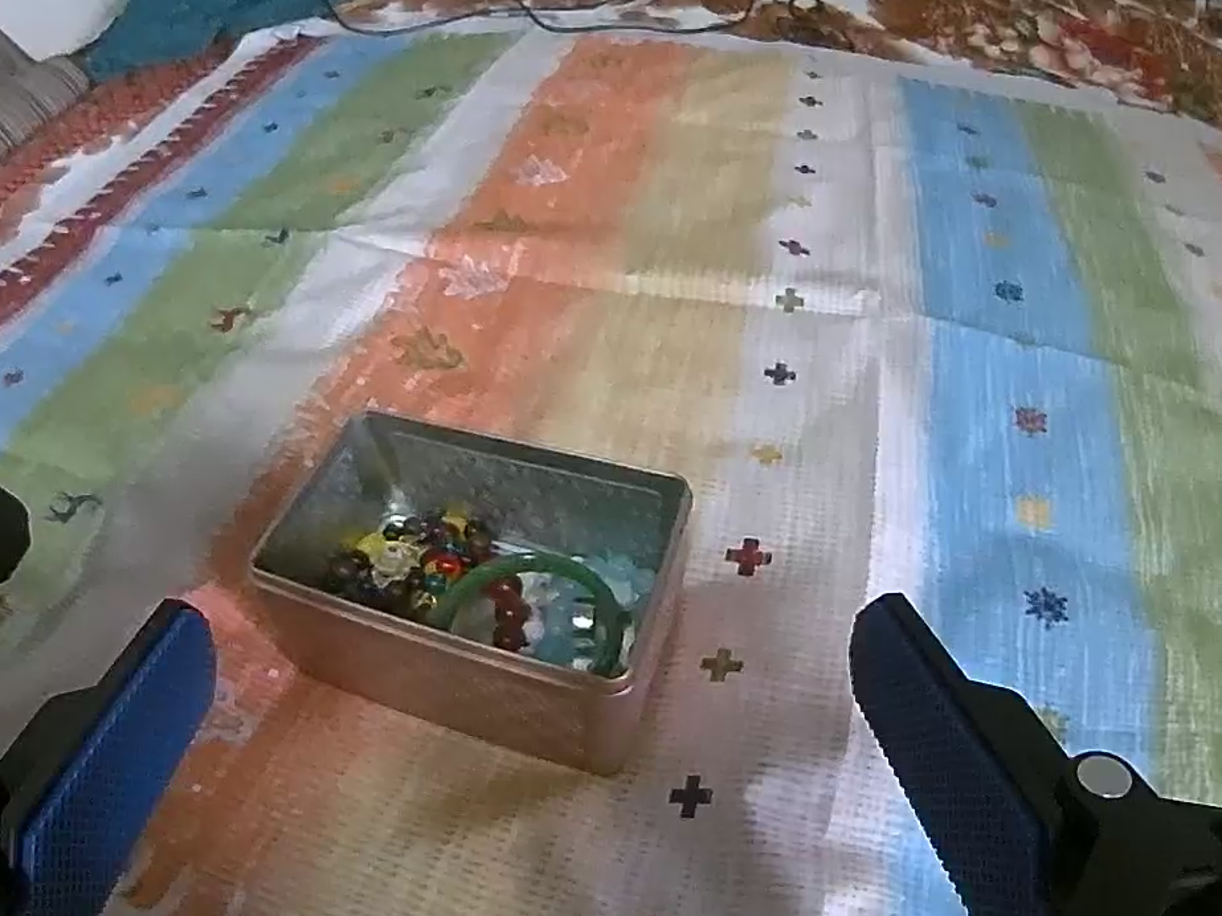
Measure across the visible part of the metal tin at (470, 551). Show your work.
Real size ~ 11.2 cm
Edges: (432, 721), (497, 438)
Size in pixels = sqrt((497 - 432)**2 + (721 - 438)**2) = 290 px
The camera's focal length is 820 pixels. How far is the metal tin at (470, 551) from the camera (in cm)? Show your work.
Depth = focal length * real size / size in pixels = 820 * 11.2 / 290 = 31.7 cm
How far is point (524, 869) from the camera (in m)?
0.238
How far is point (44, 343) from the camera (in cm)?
47.9
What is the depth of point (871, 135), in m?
0.595
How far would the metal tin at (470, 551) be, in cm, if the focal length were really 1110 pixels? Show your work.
Depth = focal length * real size / size in pixels = 1110 * 11.2 / 290 = 42.9 cm
